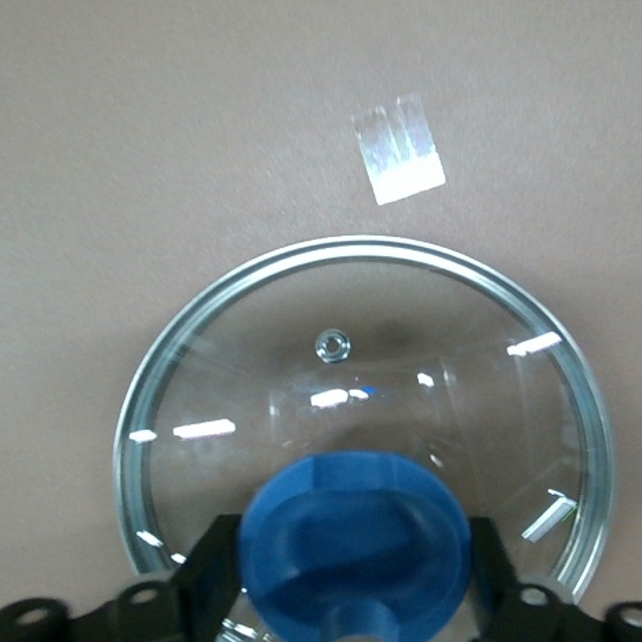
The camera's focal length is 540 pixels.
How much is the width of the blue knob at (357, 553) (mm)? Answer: About 61 millimetres.
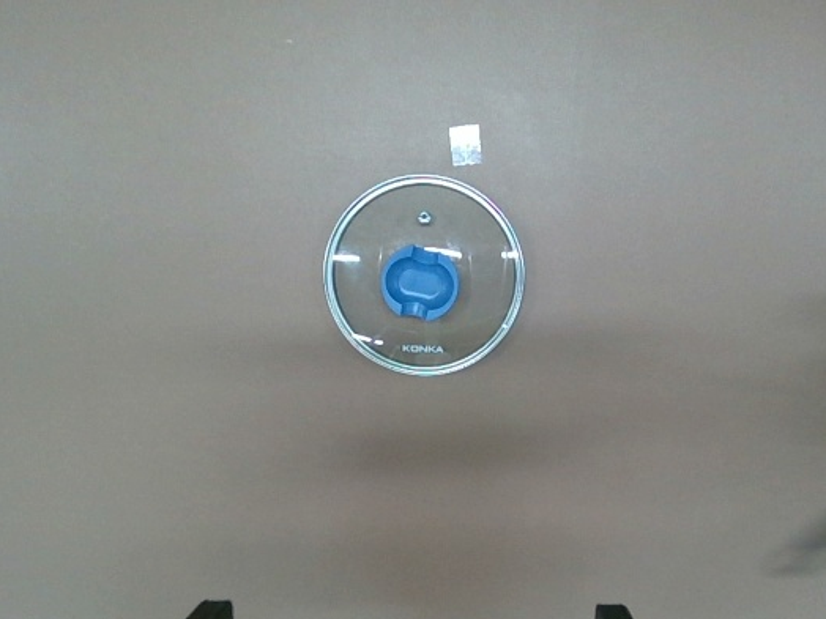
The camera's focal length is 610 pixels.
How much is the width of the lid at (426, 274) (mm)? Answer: About 170 millimetres.
